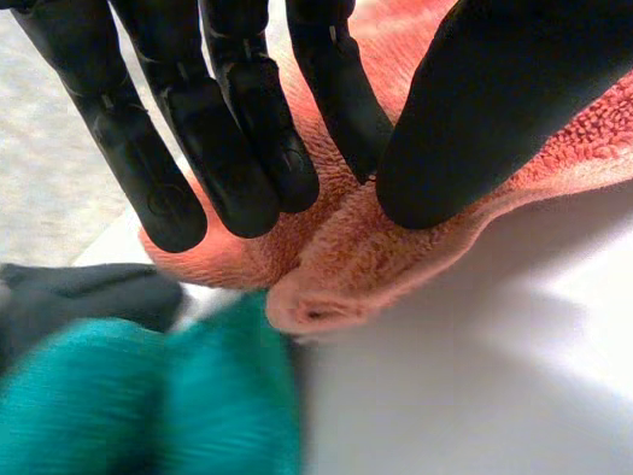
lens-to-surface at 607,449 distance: 0.100 m
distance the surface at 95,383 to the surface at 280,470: 0.054 m
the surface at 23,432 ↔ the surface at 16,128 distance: 0.461 m
